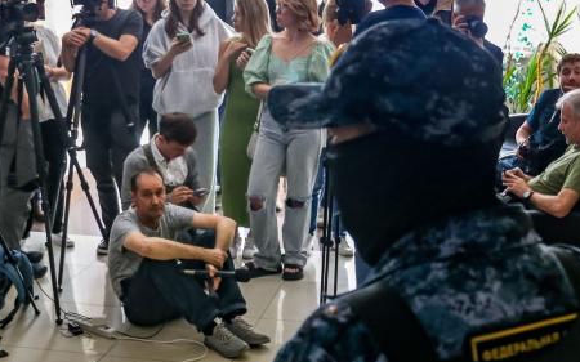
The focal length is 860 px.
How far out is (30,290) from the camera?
4056 mm

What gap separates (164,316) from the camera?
3.89 metres

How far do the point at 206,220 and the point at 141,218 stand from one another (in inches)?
12.0

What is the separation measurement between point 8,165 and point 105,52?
772mm

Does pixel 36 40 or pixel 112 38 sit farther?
pixel 112 38

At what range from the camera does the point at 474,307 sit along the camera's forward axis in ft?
2.93

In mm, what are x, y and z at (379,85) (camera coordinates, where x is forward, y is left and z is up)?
(922, -95, 101)

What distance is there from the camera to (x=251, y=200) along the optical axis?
4535mm

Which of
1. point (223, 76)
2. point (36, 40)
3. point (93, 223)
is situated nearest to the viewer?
point (36, 40)

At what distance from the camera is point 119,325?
395cm

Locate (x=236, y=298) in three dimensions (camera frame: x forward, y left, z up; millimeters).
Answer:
(3771, 235, -517)

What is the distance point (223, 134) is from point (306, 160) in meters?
0.54

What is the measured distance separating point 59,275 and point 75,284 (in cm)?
33

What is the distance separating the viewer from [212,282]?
3.79 metres

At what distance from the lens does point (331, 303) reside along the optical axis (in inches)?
35.7

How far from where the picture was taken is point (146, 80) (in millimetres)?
5377

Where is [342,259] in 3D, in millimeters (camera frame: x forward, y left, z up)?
(4878, -296, -448)

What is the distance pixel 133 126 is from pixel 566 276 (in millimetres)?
4018

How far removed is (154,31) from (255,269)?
55.5 inches

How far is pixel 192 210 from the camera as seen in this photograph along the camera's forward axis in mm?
4100

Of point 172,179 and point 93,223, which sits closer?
point 172,179

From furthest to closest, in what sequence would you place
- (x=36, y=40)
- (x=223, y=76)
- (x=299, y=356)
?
(x=223, y=76)
(x=36, y=40)
(x=299, y=356)
